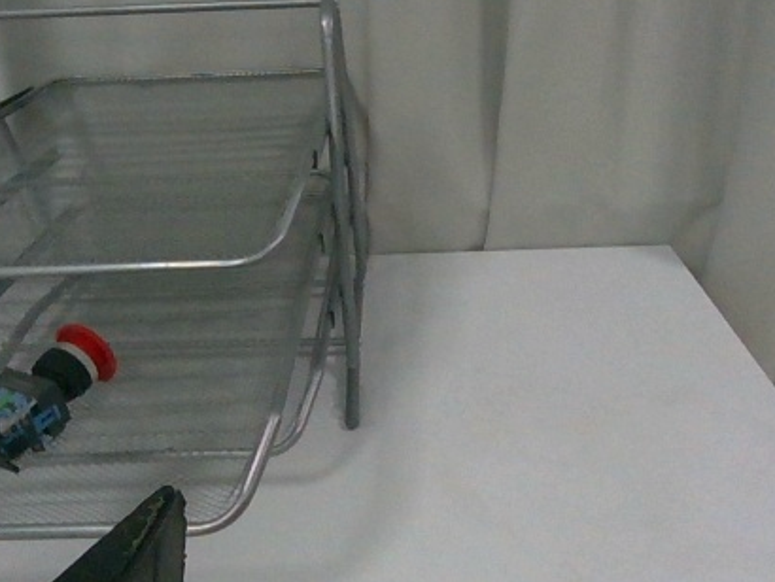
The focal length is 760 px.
A vertical line starts at the photo's centre and slides sideways. To cross the rack at pixel (x=214, y=263) before reaching a side edge, which way should it slide, left or right?
left
The red cap at pixel (x=80, y=335) lands on which side, right or left, if the image is flipped side-to-side?
right
